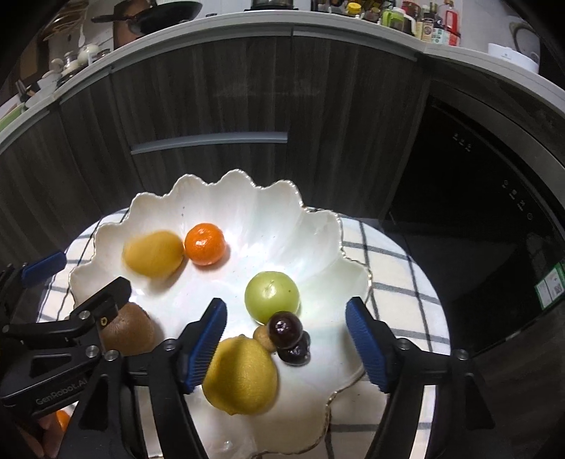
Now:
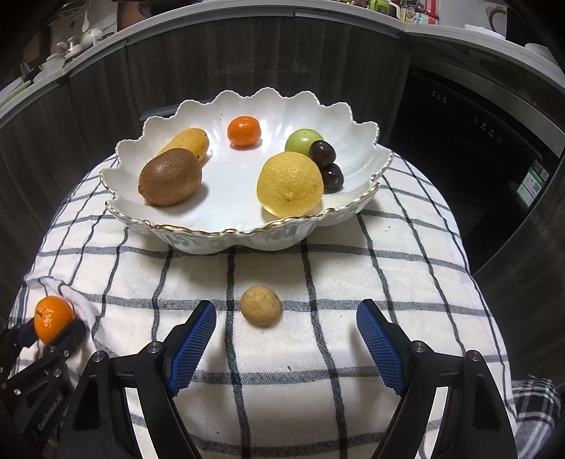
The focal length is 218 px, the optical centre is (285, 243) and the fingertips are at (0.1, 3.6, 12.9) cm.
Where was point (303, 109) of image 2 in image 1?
[279, 205]
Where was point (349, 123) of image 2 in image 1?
[335, 254]
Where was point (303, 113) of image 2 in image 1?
[279, 213]
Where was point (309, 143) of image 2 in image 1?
[271, 311]
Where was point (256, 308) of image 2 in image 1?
out of view
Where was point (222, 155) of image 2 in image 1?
[184, 278]
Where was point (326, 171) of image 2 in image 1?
[286, 352]
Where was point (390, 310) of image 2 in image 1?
out of view
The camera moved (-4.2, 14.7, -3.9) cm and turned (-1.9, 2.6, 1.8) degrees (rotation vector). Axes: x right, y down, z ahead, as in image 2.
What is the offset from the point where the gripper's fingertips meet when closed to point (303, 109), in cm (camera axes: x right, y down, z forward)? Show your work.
Same point in image 1: (279, 205)
Lens distortion: too large to triangulate
Depth ≈ 26.9 cm
Right of the camera ≈ 2.6 cm
Down from the camera ≈ -19.2 cm
From the fingertips = (right, down, depth) − fingertips = (2.6, -19.2, 26.9) − (0.1, 3.6, 12.9) = (2.5, -22.8, 14.0) cm
If I closed now, would that point be between the fingertips? no
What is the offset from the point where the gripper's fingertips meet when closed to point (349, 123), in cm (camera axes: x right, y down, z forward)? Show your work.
Same point in image 1: (335, 254)
Lens distortion: too large to triangulate
Depth ≈ 22.9 cm
Right of the camera ≈ 7.8 cm
Down from the camera ≈ -14.6 cm
From the fingertips = (right, down, depth) − fingertips = (7.8, -14.6, 22.9) − (0.1, 3.6, 12.9) = (7.7, -18.2, 10.0) cm
If I closed now, would that point be between the fingertips? no
